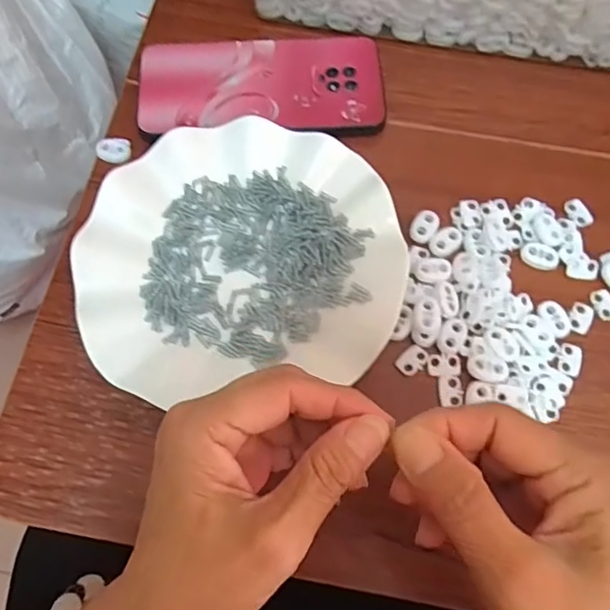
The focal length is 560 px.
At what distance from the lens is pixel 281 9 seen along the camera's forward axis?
1.319 ft

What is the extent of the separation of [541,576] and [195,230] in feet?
0.845

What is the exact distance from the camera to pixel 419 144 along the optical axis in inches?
14.94

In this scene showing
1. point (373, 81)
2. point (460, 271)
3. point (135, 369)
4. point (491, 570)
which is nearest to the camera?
point (491, 570)

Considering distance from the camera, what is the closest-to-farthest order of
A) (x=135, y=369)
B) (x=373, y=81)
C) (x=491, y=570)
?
(x=491, y=570), (x=135, y=369), (x=373, y=81)

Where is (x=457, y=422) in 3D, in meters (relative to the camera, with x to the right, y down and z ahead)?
(0.059, 0.045, 0.217)

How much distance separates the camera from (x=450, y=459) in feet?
0.666

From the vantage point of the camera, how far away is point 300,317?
327 millimetres

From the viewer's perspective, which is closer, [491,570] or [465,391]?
[491,570]

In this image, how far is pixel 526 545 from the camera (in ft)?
0.603

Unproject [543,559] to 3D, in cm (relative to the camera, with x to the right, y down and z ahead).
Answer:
(7.7, 8.2, 18.1)

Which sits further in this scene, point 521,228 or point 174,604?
point 521,228

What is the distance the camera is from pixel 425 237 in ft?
1.147

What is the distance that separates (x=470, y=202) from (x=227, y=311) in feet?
0.555

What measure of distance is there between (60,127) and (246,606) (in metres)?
0.560

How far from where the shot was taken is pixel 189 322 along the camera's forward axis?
32.5cm

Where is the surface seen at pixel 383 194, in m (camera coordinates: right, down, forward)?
(0.047, -0.066, 0.337)

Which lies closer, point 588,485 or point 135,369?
point 588,485

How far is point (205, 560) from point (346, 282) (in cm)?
18.3

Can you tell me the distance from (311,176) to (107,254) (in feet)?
0.434

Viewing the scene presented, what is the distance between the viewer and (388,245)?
0.328 meters

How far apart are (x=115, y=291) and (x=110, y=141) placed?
0.368 feet

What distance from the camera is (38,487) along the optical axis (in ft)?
0.984
